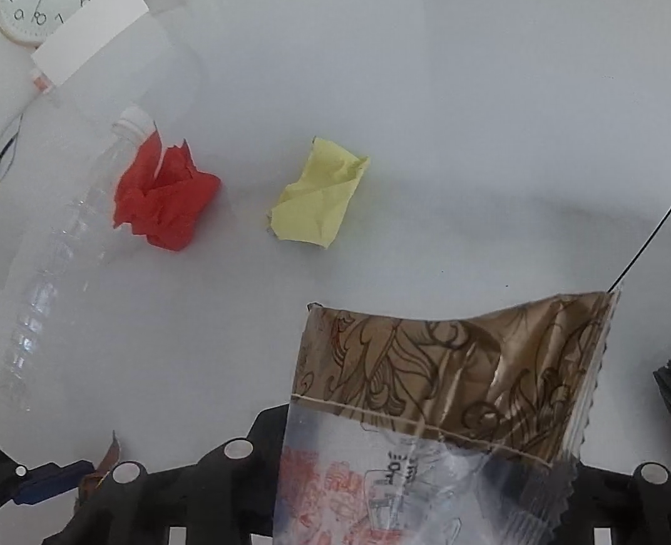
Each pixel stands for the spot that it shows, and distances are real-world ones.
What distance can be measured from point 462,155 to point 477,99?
48 mm

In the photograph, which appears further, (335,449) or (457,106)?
(457,106)

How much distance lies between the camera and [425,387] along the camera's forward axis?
68 millimetres

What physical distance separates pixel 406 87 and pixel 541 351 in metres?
0.215

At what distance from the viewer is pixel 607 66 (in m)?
0.198

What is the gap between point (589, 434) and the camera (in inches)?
5.13

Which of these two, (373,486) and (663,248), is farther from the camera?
(663,248)

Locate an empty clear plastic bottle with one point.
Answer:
(59, 270)

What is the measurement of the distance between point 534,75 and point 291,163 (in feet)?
0.564

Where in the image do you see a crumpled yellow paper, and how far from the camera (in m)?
(318, 198), 0.184 m

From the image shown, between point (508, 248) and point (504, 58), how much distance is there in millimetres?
151

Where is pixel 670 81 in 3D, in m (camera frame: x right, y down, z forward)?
(0.244, -0.150, 0.180)

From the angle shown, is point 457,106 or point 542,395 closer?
point 542,395

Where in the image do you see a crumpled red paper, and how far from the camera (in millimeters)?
(165, 198), 198 millimeters

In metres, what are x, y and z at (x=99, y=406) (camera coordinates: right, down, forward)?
(-0.156, 0.084, 0.206)

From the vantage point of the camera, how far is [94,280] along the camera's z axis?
0.806 ft

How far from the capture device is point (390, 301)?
179 millimetres

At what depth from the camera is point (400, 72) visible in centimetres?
23.7

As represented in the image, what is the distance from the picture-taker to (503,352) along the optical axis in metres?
0.066

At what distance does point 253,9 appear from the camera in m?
0.337
